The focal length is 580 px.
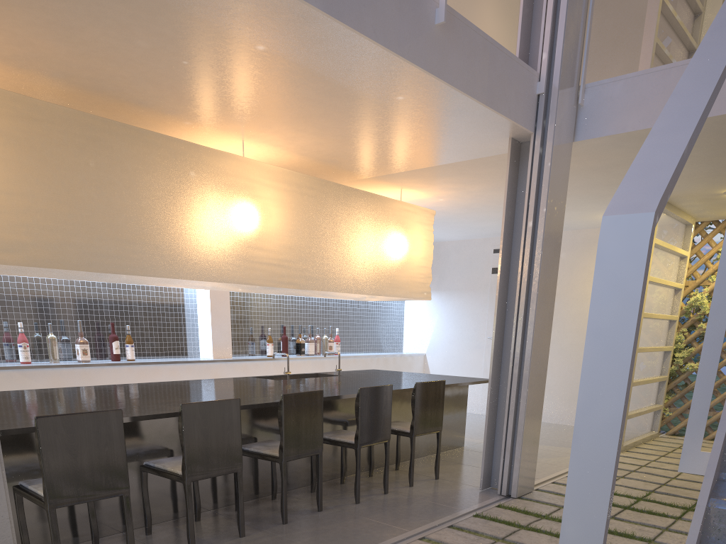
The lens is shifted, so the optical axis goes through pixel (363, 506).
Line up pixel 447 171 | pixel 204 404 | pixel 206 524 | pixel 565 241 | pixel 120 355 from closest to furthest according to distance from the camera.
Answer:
pixel 204 404 → pixel 206 524 → pixel 447 171 → pixel 120 355 → pixel 565 241

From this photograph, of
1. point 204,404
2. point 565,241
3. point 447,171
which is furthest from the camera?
point 565,241

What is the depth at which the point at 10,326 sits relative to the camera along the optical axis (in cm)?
260

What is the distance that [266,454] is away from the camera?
1864 mm

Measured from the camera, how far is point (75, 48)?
1379 millimetres

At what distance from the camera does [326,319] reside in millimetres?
4024

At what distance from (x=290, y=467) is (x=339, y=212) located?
109 cm

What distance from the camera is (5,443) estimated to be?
1472 millimetres

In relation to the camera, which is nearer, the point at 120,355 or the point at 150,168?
the point at 150,168

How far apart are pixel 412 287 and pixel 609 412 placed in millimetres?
2777

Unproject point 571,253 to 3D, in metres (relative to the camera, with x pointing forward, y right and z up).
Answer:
(3.73, 1.34, 1.62)

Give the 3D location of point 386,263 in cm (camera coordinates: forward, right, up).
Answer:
(267, 11, 111)

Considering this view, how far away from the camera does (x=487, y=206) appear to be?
9.98 feet

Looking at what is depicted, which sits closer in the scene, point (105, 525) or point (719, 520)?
point (719, 520)

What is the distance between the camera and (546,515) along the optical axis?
2.01 metres

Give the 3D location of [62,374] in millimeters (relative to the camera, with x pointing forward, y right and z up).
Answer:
(2605, -1344, 590)

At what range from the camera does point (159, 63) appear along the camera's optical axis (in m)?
1.45

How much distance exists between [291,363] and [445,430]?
116 centimetres

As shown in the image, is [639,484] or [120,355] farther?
[120,355]

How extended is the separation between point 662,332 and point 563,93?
187cm

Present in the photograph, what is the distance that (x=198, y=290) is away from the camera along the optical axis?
3229 mm

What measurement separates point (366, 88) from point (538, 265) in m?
0.77

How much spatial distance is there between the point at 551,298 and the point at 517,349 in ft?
0.71
